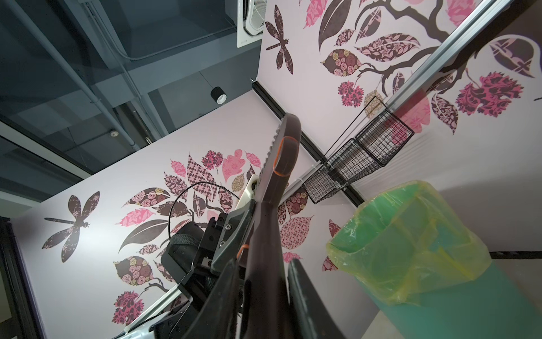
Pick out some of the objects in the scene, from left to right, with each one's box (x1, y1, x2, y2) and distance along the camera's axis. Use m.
- yellow plastic bag: [326, 181, 491, 305]; 0.308 m
- teal trash bin: [327, 181, 542, 339]; 0.272 m
- black wire basket: [356, 108, 414, 167]; 0.534 m

